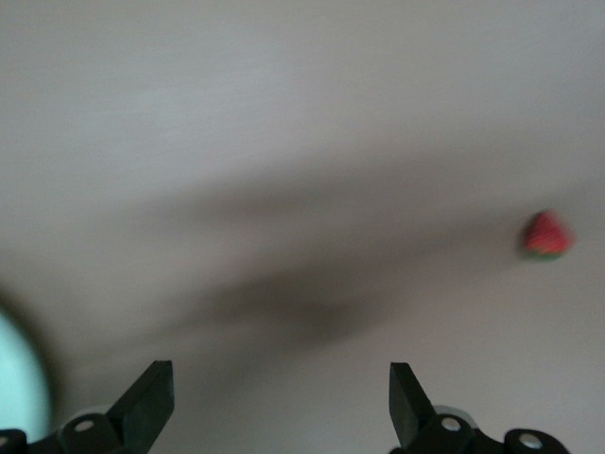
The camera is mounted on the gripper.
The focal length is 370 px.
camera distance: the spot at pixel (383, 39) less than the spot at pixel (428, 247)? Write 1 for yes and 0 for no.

1

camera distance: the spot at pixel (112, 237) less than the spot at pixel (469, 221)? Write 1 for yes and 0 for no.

1

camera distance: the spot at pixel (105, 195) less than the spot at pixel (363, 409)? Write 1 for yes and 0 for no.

1

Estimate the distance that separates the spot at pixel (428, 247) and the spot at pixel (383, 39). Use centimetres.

15.5 cm

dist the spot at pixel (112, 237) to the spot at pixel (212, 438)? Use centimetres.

17.7 cm

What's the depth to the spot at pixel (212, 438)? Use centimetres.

29.1 cm

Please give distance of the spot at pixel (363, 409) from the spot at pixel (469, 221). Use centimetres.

17.9 cm

